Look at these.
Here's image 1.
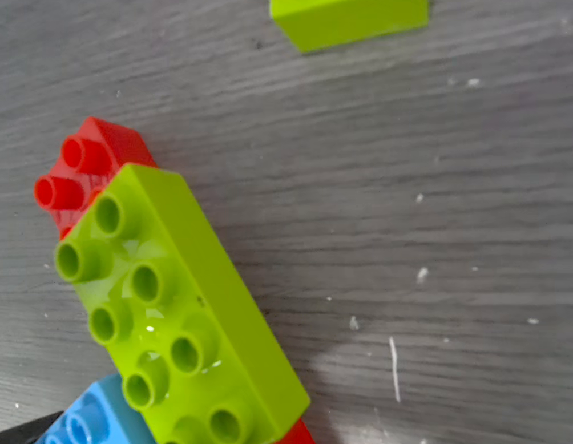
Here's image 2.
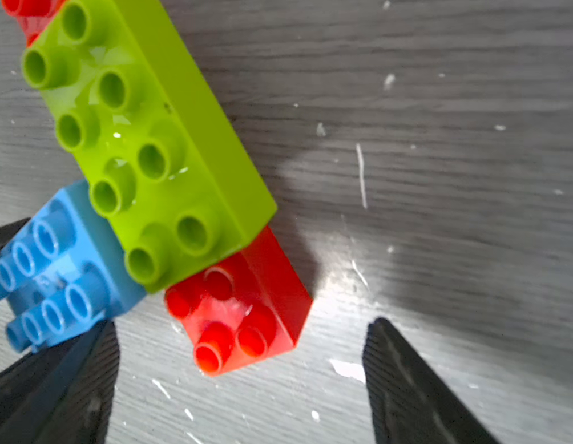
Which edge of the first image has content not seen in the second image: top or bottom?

top

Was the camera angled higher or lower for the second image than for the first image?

lower

